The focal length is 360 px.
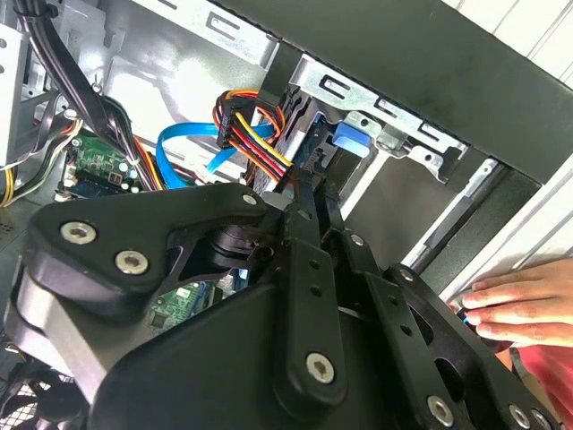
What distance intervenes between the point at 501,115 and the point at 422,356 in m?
0.111

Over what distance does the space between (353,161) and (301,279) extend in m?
0.102

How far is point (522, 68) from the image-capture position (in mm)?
132

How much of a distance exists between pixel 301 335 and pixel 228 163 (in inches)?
10.72

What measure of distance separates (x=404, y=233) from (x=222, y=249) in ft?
0.447

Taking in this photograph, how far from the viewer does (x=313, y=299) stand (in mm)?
79

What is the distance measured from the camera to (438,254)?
17.5 centimetres

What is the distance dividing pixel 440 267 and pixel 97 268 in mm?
161

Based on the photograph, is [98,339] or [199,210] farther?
[199,210]

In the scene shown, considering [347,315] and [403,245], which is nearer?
[347,315]

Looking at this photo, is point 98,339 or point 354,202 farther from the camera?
point 354,202

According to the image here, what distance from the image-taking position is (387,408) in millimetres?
70

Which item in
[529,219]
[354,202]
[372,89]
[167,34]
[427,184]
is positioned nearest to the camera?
[372,89]

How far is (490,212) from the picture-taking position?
0.163 m

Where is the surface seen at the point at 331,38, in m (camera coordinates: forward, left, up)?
(0.126, -0.017, 0.062)

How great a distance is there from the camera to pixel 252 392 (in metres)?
0.061

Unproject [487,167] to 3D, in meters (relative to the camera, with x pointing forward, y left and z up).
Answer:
(0.158, -0.091, 0.021)

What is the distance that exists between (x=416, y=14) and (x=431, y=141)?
0.166 ft

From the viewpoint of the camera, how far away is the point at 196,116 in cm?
31.1

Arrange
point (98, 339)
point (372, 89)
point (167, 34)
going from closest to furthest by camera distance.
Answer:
point (98, 339), point (372, 89), point (167, 34)

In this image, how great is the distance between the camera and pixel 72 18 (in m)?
0.218

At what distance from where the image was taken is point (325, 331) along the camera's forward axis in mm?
72

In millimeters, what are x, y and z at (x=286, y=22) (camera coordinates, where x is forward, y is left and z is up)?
(123, -1, 66)
